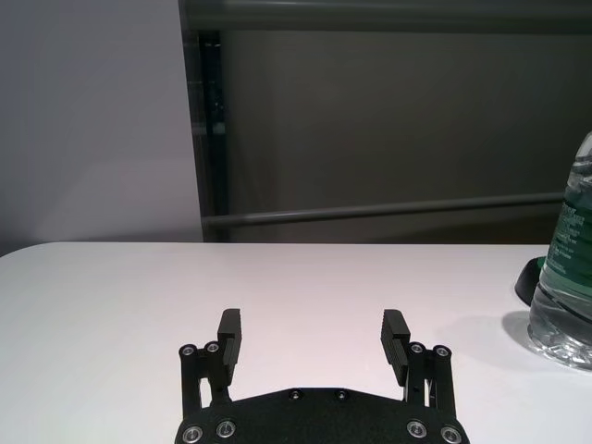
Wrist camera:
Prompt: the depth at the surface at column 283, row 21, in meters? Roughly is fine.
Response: Maybe 0.58 meters.

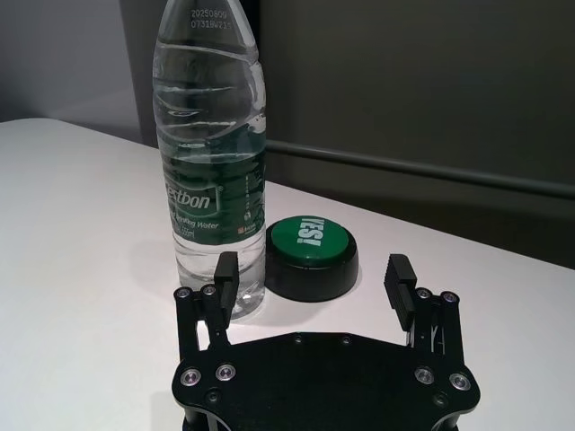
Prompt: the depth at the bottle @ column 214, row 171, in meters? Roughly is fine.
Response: Maybe 0.20 meters.

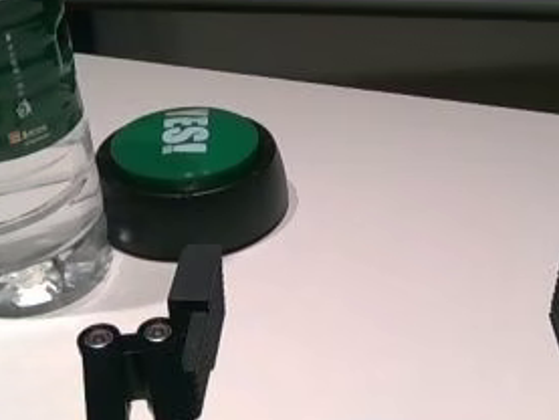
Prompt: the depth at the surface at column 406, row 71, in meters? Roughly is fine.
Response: Maybe 0.98 meters.

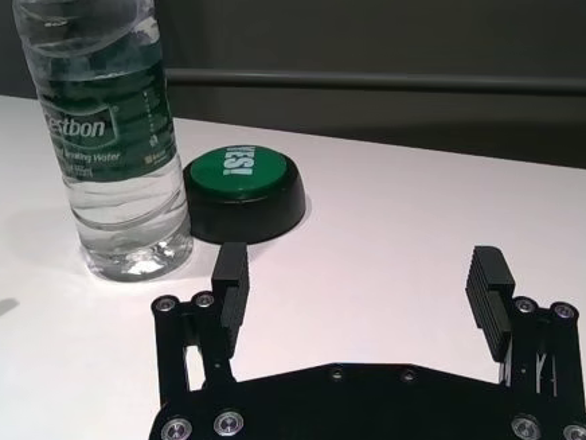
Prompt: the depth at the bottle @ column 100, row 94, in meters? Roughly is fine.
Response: Maybe 0.25 meters.

